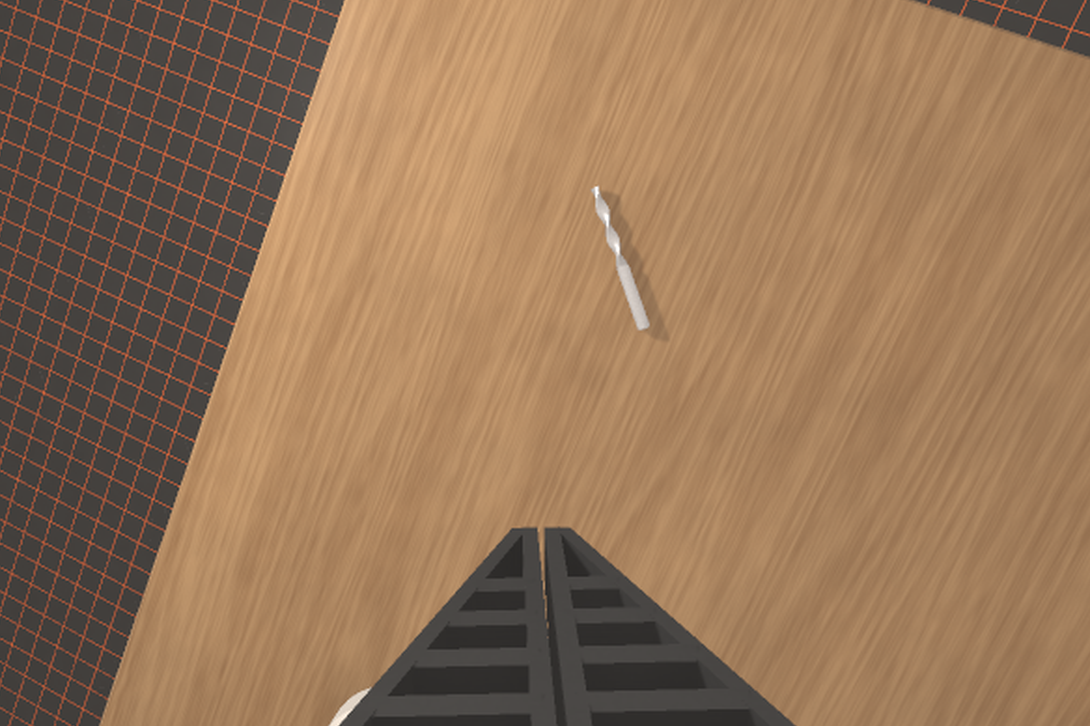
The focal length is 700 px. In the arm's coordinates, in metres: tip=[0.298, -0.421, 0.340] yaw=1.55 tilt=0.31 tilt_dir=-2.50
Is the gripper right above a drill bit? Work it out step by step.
Drill bit: at (622, 264)
Going straight down, the gripper lands at: (612, 330)
Error right in the picture ≈ 0.006 m
Error up in the picture ≈ 0.035 m
Picture right, in the arm's axes = (cos(yaw), sin(yaw)) = (cos(1.55), sin(1.55)) = (0.021, 1.000)
Picture up, in the arm's axes = (-sin(yaw), cos(yaw)) = (-1.000, 0.021)
Move = error right × picture right + error up × picture up = 0.006 × (0.021, 1.000) + 0.035 × (-1.000, 0.021) = (-0.035, 0.007) m
Goal = tip + move = (0.298, -0.421) + (-0.035, 0.007) = (0.263, -0.414) m
Distance to move = √((-0.035)² + 0.007²) = 0.036 m
Lined up (within 0.02 m)? 0.036 ≥ 0.02, so no
